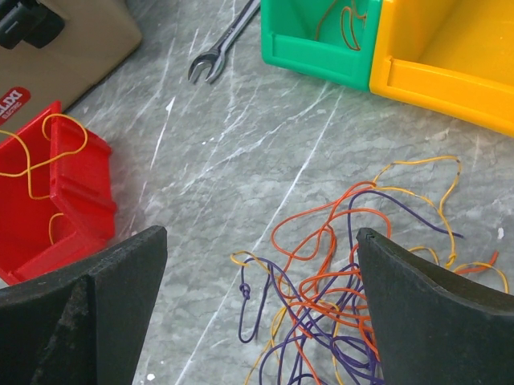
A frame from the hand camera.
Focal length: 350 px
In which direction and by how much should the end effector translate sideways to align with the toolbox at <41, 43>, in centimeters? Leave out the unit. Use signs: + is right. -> -28
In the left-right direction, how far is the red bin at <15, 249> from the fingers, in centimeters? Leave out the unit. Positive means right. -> -28
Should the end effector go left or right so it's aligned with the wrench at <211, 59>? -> left
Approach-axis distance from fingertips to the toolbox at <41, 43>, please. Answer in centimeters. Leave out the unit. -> 33
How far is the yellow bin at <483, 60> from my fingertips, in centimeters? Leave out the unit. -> 24
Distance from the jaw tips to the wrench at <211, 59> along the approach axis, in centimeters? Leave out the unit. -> 31
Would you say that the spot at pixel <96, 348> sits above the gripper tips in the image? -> no
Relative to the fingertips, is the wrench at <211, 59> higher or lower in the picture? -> higher
